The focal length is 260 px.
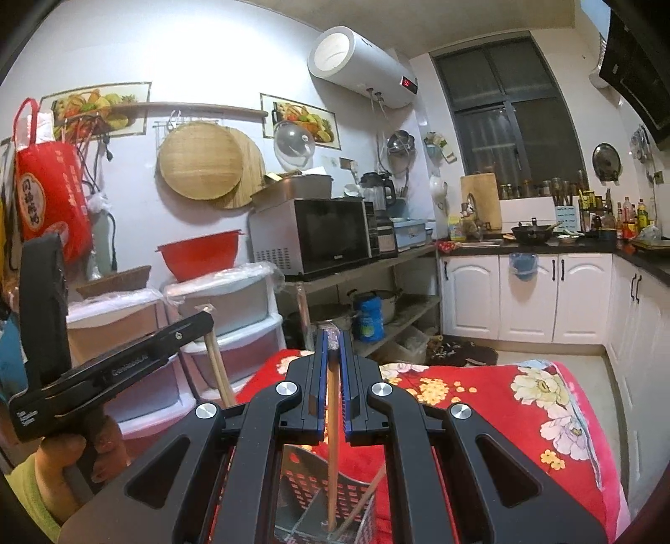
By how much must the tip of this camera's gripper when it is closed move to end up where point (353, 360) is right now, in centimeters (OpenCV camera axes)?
(0.7, -0.3, -3.3)

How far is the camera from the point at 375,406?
0.072 meters

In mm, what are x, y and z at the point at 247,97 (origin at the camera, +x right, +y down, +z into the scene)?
(-437, -910, 1033)

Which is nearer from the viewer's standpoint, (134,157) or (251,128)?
(134,157)

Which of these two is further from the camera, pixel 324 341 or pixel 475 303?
pixel 475 303

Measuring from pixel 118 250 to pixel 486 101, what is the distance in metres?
2.780

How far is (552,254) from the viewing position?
1.099m

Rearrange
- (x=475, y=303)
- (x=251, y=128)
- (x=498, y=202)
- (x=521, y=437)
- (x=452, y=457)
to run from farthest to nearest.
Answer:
1. (x=498, y=202)
2. (x=475, y=303)
3. (x=251, y=128)
4. (x=521, y=437)
5. (x=452, y=457)

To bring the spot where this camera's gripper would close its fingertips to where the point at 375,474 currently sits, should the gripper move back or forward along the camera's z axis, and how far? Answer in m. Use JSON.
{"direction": "forward", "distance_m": 0.163}

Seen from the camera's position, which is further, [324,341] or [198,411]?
[324,341]

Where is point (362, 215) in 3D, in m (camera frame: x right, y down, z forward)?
(0.132, -0.260, 1.099)

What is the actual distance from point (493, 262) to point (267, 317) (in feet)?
4.487

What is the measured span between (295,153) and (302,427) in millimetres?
1327

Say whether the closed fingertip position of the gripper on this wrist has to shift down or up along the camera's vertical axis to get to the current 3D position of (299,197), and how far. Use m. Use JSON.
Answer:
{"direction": "up", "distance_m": 0.312}

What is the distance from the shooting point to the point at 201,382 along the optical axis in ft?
2.162

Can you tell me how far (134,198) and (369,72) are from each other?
4.918ft

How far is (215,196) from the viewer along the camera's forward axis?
920 millimetres

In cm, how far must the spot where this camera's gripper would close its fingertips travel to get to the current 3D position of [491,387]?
47.2

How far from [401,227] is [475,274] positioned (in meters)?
0.614

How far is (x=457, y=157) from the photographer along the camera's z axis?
6.082 ft

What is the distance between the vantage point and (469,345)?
5.184 feet

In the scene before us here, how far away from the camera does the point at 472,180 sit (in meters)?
1.800

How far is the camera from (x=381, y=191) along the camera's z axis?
1245 millimetres

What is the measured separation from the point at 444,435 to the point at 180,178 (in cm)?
105.9

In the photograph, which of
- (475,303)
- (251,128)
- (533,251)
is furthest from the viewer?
(475,303)

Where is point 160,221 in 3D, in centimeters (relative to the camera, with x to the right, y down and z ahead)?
(-65.7, -20.5, 80.8)

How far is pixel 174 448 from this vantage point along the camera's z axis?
0.048 m
